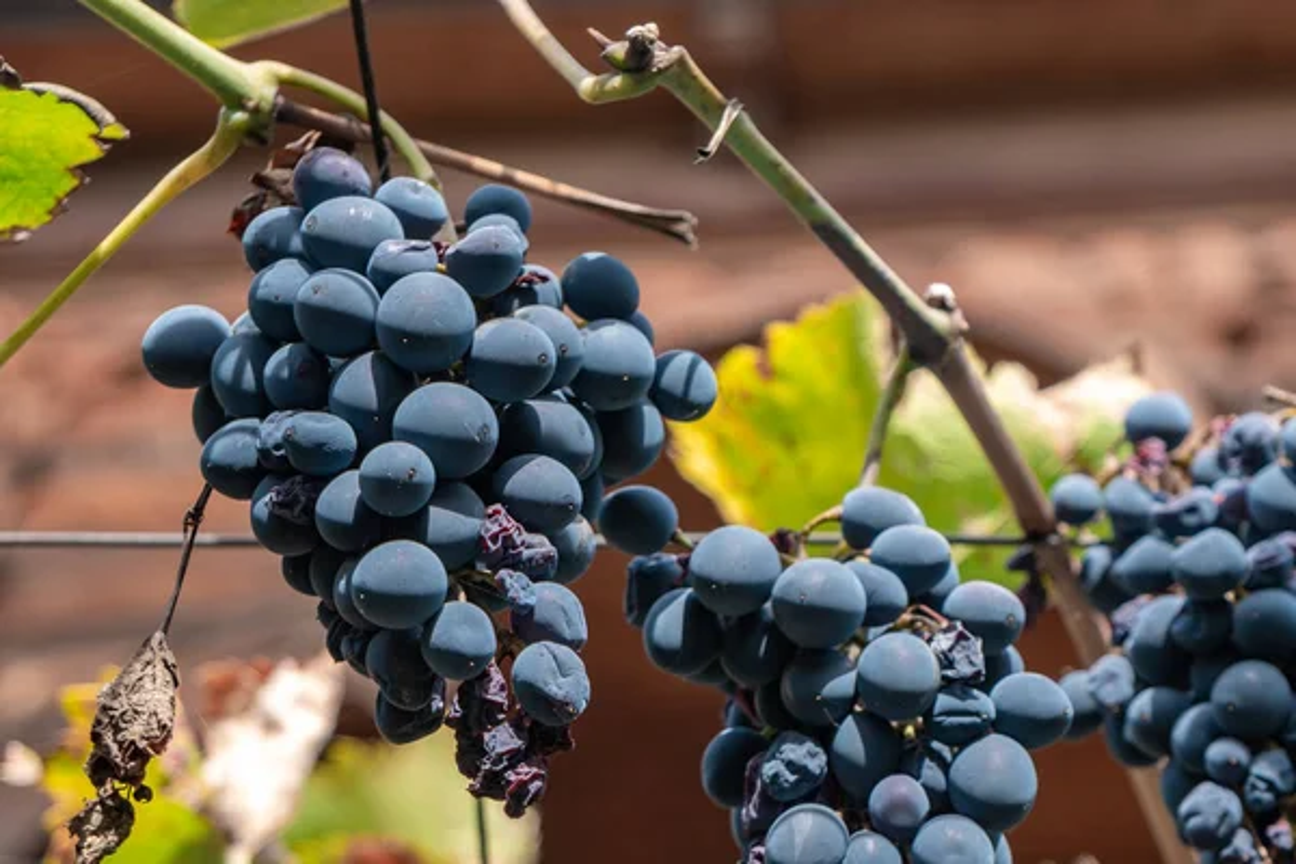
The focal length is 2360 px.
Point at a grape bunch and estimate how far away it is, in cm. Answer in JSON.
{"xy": [428, 446], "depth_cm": 36.3}
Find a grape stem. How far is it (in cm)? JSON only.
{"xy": [886, 415], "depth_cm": 44.8}
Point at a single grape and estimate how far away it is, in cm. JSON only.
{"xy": [348, 232], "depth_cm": 38.2}
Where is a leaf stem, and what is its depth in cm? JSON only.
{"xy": [355, 109], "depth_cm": 42.4}
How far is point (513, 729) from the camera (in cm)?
36.4
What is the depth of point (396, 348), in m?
0.369
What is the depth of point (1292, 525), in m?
0.457
